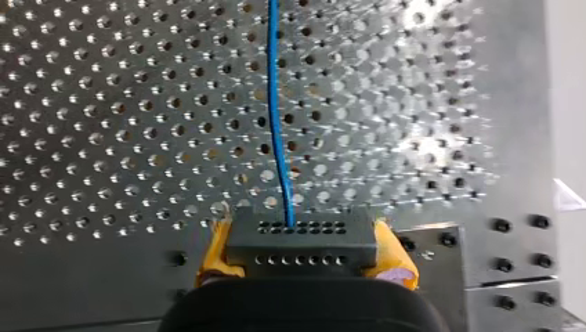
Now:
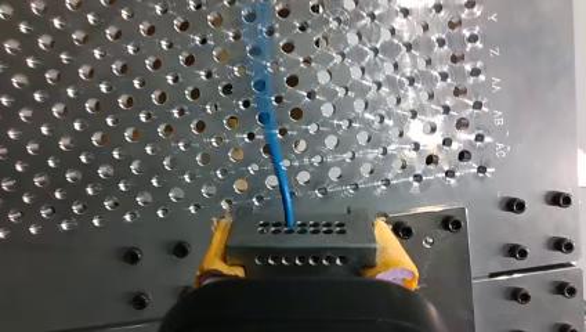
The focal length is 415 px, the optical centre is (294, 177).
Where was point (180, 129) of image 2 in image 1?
[221, 154]
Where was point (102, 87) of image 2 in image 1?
[159, 119]
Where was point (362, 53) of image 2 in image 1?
[375, 95]
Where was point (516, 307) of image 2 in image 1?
[503, 314]
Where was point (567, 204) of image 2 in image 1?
[546, 225]
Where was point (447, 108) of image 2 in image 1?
[444, 142]
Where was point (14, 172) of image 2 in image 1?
[82, 186]
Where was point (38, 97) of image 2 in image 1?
[105, 125]
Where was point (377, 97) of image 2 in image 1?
[386, 131]
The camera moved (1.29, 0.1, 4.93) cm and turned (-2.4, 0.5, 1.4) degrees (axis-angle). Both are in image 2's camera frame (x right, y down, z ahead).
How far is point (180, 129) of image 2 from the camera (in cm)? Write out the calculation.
In image 1: (221, 154)
Lens distortion: small
Without the rotation = (221, 154) rotated by (2.4, -0.5, -1.4) degrees = (216, 138)
Parallax in x = 216 - 180 = 36 px
Pixels from centre = 216 - 294 = -78 px
Depth = (focal length · move right - pixels from centre · move ahead) / parallax = (415 · 1.29 - (-78) · 4.93) / 36 = (535.35 - (-384.54)) / 36 = 919.89 / 36 = 25.6 cm
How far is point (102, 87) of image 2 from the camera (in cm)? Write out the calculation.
In image 1: (159, 119)
Lens distortion: small
Without the rotation = (159, 119) rotated by (2.4, -0.5, -1.4) degrees = (152, 104)
Parallax in x = 152 - 102 = 50 px
Pixels from centre = 152 - 294 = -142 px
Depth = (focal length · move right - pixels from centre · move ahead) / parallax = (415 · 1.29 - (-142) · 4.93) / 50 = (535.35 - (-700.06)) / 50 = 1235.41 / 50 = 24.7 cm
